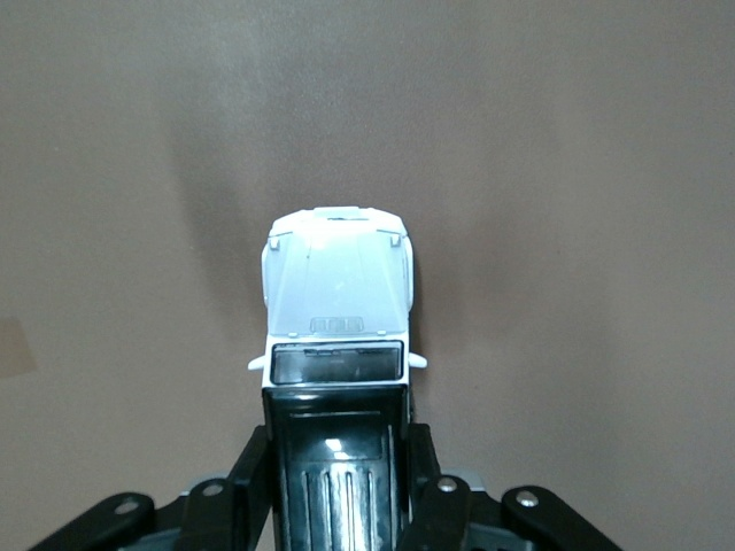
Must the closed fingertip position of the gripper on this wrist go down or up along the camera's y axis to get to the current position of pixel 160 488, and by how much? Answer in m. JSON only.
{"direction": "down", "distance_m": 0.026}

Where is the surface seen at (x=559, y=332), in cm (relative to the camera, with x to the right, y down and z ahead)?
(7.5, 2.1, 17.7)

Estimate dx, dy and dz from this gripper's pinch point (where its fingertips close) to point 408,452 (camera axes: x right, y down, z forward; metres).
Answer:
(0.022, -0.007, -0.021)

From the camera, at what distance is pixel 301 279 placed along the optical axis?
15.1 cm

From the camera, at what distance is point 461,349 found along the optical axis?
0.18 metres

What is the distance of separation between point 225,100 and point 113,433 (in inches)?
5.57

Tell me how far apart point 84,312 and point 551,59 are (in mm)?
201

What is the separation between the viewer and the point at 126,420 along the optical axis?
0.18 m

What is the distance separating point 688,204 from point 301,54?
15.5 cm

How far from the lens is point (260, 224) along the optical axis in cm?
16.9

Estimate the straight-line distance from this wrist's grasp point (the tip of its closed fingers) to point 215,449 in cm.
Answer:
5.9

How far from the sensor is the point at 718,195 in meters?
0.17

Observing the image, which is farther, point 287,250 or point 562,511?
point 287,250

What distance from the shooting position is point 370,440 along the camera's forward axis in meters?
0.14

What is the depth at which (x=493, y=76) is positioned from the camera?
0.16 metres

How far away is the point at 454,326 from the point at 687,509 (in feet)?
0.43

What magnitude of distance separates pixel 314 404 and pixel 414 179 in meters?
0.09

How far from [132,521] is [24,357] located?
115 millimetres

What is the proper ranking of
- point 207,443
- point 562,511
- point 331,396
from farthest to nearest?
1. point 207,443
2. point 331,396
3. point 562,511

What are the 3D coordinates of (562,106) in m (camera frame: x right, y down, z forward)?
(0.070, -0.064, 0.162)

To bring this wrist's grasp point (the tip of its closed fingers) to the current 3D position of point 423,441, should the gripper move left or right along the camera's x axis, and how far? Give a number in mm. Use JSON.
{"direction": "right", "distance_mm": 27}

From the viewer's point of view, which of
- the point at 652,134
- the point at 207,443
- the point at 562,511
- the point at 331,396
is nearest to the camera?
the point at 562,511

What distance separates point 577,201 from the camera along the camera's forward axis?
16.8cm

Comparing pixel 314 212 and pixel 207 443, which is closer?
pixel 314 212

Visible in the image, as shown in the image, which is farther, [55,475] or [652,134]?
[55,475]

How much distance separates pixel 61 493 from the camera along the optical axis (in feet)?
0.61

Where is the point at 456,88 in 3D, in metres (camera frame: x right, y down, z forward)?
(0.031, -0.069, 0.161)
